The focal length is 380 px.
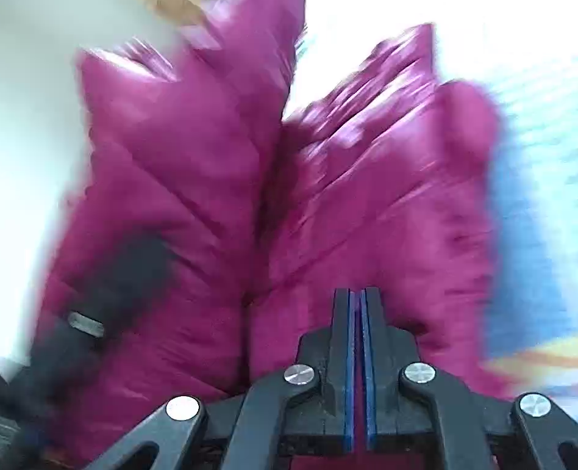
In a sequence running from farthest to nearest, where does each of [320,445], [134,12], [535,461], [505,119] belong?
[134,12] > [505,119] > [320,445] > [535,461]

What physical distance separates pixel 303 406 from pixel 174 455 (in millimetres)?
31

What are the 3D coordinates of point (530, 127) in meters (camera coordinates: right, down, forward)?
(0.105, -0.046, 0.137)

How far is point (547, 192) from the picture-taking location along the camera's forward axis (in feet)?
0.392

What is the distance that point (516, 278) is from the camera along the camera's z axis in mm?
118

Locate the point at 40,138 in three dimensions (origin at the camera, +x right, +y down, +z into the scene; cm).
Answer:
(-168.2, -57.1, 205.6)

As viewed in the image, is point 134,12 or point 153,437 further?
point 134,12

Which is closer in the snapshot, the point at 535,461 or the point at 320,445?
the point at 535,461

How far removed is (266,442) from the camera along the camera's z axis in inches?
2.45

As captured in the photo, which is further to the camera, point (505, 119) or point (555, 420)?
point (505, 119)

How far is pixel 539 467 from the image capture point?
0.046 m

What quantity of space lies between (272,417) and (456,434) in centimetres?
3.5

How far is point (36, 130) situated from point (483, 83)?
105.20 inches

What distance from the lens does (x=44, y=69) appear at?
2202 mm

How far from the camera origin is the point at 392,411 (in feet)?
0.236

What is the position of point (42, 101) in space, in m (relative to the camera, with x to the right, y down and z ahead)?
(-1.790, -0.860, 2.132)

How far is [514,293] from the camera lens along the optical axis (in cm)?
11.6

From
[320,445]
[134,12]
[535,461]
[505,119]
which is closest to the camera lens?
[535,461]

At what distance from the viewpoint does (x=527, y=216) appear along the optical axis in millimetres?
124

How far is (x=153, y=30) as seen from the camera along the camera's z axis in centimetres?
210.6

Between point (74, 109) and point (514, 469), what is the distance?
289.1 centimetres

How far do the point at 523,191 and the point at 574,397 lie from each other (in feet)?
0.277
